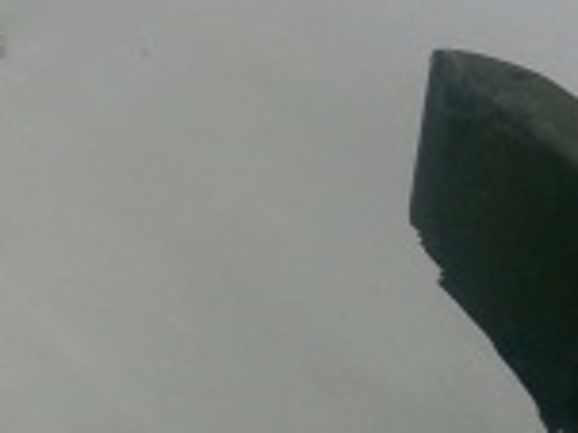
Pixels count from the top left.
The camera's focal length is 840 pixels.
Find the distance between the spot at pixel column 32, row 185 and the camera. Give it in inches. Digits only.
8.6
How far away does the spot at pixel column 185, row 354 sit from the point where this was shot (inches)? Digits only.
7.8
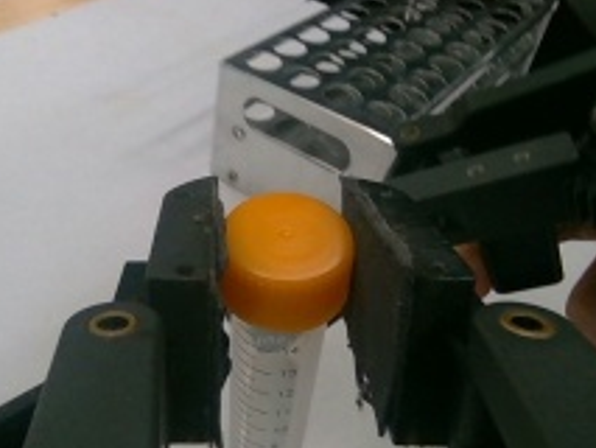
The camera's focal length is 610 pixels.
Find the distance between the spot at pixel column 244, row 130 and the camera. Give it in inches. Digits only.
12.7
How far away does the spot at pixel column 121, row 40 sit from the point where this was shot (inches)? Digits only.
18.2
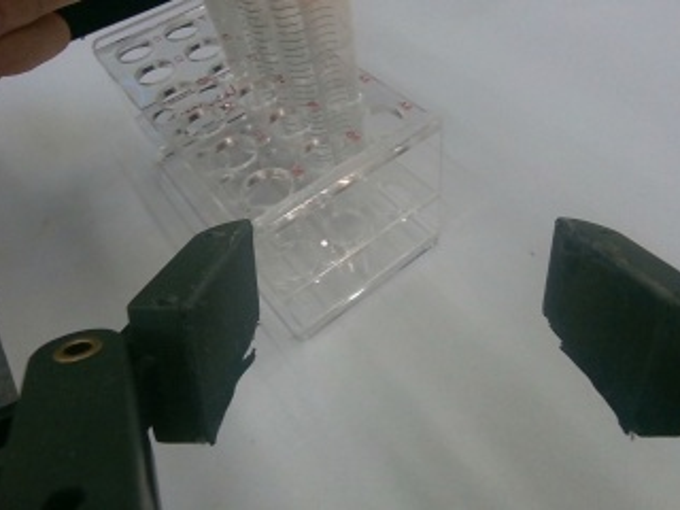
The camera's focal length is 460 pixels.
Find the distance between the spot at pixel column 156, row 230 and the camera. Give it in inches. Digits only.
9.7
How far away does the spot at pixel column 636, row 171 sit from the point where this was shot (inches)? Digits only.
8.8
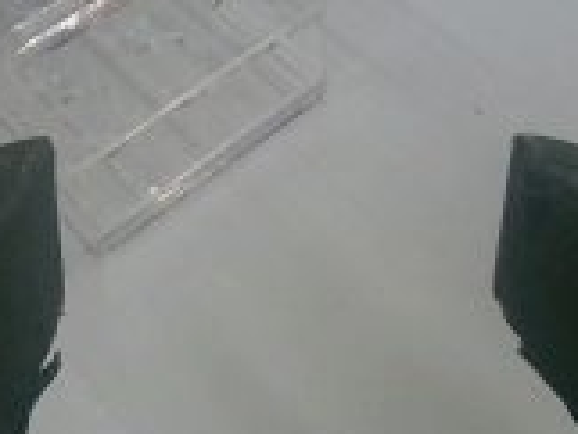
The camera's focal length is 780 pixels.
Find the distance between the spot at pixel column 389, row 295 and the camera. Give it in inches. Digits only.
7.5
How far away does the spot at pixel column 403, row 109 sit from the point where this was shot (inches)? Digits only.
8.8
